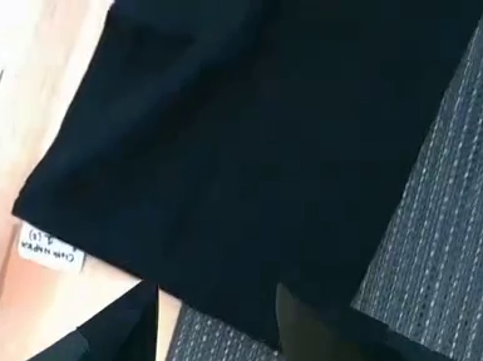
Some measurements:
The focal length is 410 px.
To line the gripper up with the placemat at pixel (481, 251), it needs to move 0.153 metres right.
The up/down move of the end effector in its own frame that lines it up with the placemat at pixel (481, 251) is 0.031 metres down.
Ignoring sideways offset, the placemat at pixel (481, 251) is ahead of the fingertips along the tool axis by 0.107 metres.
